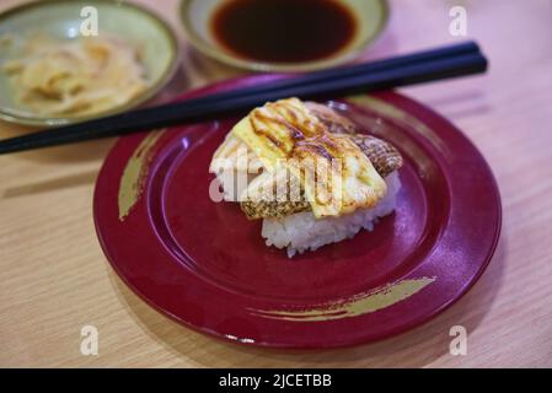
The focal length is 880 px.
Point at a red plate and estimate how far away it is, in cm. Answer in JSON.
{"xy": [304, 286], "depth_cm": 32.7}
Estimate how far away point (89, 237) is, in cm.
35.7
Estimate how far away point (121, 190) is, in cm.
34.8
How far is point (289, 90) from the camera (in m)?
0.391
